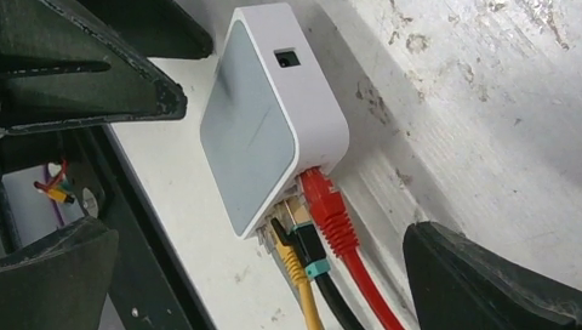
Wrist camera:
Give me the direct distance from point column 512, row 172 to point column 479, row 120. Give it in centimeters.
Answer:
about 2 centimeters
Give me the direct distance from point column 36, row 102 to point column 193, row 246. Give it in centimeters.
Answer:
about 18 centimeters
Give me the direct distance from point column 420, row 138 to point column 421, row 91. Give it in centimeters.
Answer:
about 2 centimeters
